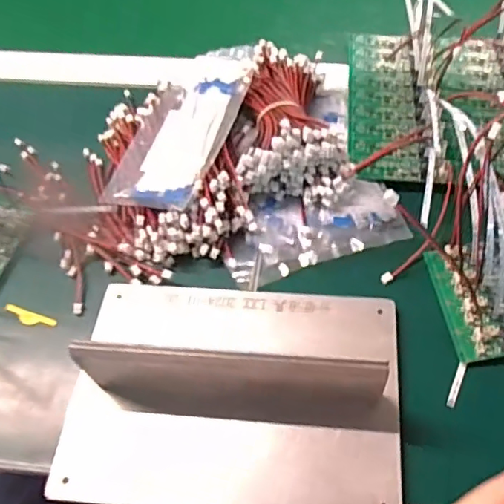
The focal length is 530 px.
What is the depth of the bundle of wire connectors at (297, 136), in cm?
42.7
